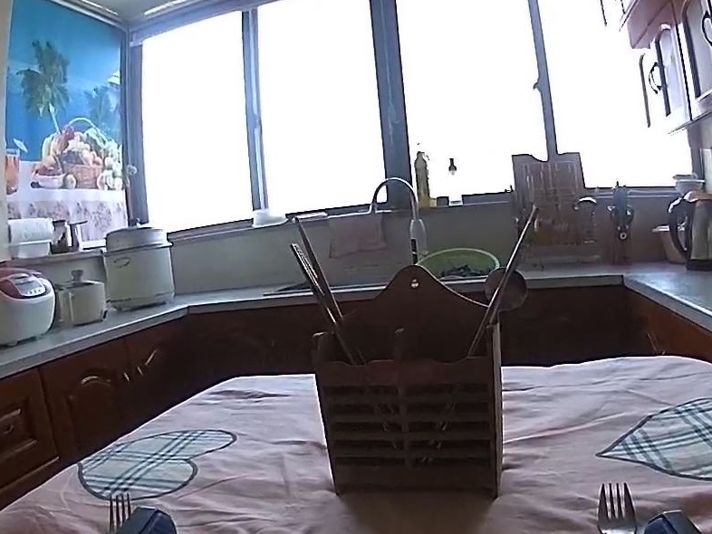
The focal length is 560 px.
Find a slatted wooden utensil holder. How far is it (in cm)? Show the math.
Location: (411, 417)
Edges: (404, 268), (411, 489)
Apparent size = √((411 - 404)² + (489 - 268)²) = 221 px
Physical size ≈ 19.1 cm
Depth = focal length · physical size / apparent size = 560 · 19.1 / 221 = 48.4 cm
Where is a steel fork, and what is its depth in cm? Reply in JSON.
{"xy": [618, 519], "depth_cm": 36.8}
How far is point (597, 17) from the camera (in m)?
2.02
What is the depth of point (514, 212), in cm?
194.1
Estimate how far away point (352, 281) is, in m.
2.20
